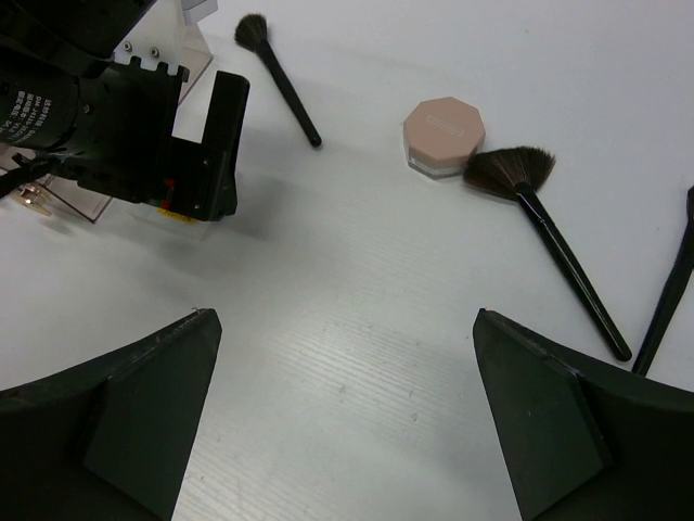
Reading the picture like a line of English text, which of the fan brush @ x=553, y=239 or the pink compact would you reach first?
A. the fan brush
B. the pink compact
B
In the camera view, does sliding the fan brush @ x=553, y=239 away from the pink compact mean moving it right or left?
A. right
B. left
A
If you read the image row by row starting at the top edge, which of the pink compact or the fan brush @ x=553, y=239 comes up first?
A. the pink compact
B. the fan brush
A
